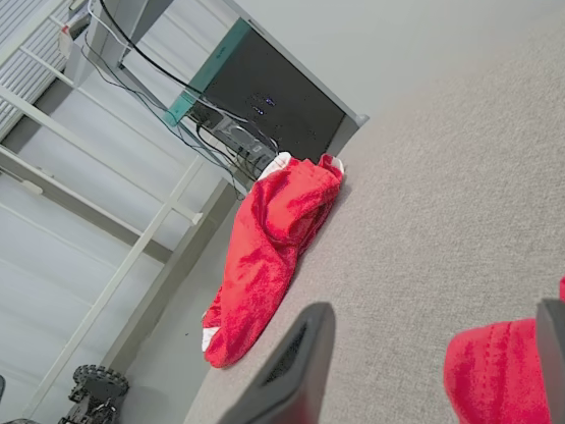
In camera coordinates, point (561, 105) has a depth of 0.26 meters.
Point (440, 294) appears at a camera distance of 0.24 meters.
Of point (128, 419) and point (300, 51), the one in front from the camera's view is point (300, 51).
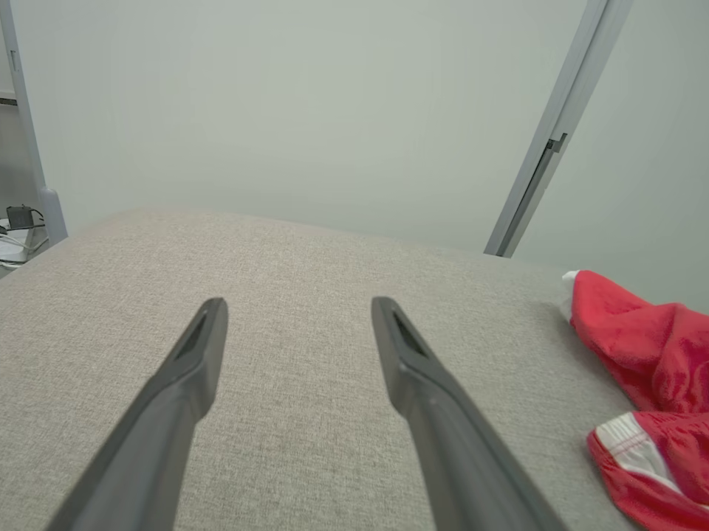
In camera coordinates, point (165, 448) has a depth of 0.06 meters.
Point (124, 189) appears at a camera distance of 0.72 meters.
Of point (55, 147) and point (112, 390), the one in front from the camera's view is point (112, 390).
